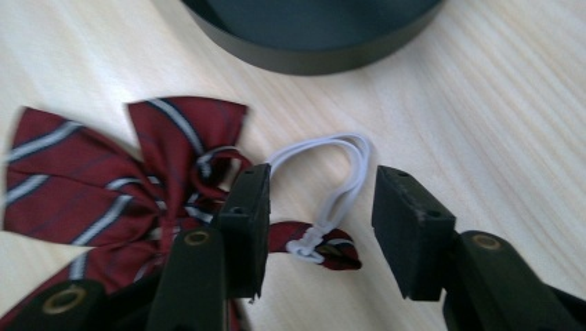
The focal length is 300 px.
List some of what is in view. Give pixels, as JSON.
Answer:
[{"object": "bow tie", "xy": [104, 186]}]

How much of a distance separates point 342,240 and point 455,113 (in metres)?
0.082

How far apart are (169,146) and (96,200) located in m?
0.048

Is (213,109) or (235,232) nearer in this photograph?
(235,232)

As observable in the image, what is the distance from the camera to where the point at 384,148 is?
14.5cm

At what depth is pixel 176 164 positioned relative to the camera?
5.31 inches

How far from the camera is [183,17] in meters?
0.154

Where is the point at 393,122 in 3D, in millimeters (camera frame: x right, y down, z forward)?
(49, -21, 146)

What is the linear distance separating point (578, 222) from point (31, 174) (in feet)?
0.864

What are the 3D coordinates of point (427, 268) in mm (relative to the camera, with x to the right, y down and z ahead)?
(32, 25, 71)

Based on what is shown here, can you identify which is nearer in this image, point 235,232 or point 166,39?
point 235,232

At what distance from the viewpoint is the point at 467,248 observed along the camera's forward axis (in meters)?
0.063

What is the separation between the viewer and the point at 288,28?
14.8 cm

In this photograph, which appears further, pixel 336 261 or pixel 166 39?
pixel 166 39

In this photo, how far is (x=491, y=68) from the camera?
144 millimetres

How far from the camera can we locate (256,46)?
4.78 inches

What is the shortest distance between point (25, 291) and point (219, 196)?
0.114 meters

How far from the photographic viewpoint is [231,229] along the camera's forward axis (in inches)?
2.77
